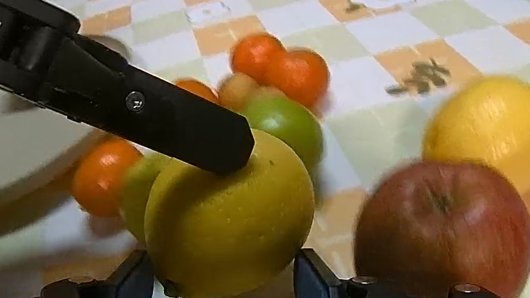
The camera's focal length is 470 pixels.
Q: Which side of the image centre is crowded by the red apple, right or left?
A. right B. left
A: A
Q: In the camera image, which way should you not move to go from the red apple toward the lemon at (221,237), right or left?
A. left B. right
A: B
